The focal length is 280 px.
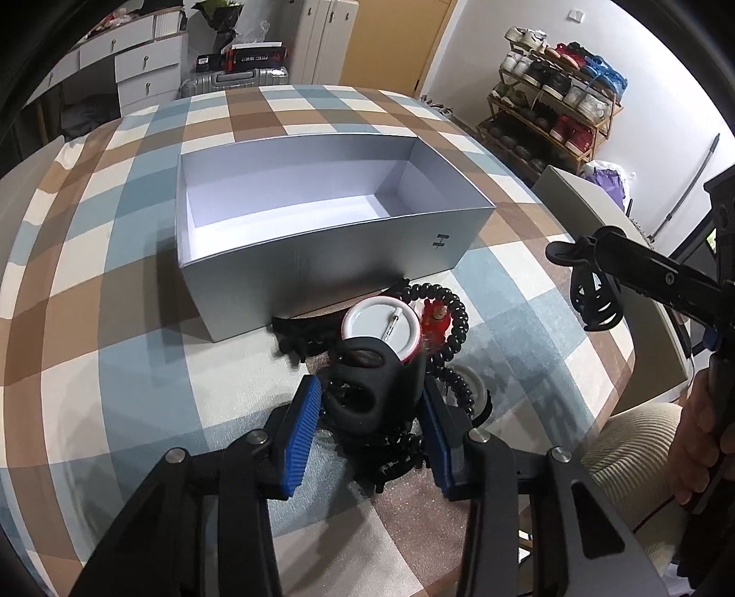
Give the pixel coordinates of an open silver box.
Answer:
(322, 257)

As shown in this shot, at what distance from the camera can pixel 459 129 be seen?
439 millimetres

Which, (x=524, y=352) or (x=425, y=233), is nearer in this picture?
(x=425, y=233)

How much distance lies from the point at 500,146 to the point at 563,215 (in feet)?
4.104

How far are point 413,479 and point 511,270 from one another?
200mm

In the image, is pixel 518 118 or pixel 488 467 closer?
pixel 488 467

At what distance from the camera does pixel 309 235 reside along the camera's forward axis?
0.361ft

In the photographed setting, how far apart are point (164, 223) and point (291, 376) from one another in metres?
0.160

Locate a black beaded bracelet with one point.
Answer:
(457, 320)

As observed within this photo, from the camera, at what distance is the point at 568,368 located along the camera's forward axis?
0.196 m

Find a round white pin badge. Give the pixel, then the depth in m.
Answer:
(381, 324), 0.150 m

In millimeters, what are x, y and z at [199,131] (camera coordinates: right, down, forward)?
(-211, -229, 251)

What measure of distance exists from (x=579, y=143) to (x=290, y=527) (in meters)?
1.535

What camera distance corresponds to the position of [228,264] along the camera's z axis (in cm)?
9.9

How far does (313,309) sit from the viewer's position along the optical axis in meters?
0.161

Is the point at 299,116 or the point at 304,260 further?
the point at 299,116

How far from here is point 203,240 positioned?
167 millimetres

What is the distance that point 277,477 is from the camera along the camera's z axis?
63 millimetres

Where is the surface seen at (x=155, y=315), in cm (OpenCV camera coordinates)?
(-12.8, 0.1, 13.6)

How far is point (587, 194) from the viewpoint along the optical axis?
35.7cm

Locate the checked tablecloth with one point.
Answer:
[115,294]
